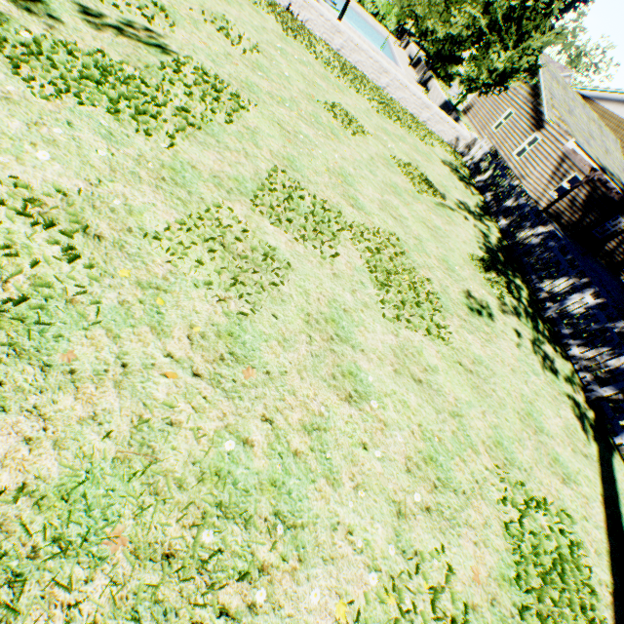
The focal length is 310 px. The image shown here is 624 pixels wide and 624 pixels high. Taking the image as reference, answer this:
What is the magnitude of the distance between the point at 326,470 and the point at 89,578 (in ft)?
5.69

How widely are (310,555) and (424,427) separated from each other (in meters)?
2.01

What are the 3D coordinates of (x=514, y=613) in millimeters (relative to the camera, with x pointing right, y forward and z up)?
(1961, 3023, -2924)

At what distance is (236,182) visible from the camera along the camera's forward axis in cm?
445

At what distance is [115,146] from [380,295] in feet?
12.9

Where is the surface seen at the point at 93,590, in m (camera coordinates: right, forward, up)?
(-1.20, 1.71, -1.52)

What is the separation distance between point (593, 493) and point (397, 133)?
449 inches

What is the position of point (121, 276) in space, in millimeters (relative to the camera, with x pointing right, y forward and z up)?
(-1685, 2758, 315)

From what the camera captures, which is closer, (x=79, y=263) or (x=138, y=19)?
(x=79, y=263)

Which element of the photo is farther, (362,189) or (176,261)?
(362,189)

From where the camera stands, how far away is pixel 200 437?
93.9 inches

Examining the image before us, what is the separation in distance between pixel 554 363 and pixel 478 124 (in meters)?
27.0

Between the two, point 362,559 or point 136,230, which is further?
point 136,230

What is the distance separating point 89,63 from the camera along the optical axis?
4.08m

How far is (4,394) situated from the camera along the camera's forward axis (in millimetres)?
1949

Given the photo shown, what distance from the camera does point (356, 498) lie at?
2809mm

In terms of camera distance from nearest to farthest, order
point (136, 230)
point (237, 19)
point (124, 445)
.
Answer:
point (124, 445)
point (136, 230)
point (237, 19)

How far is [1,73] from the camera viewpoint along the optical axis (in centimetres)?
330

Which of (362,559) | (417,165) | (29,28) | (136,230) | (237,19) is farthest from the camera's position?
(417,165)

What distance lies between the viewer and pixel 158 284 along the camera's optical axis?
2.93 meters

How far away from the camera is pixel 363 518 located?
9.00 feet

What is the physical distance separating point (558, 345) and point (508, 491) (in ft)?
18.8

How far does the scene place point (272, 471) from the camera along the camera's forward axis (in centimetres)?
255
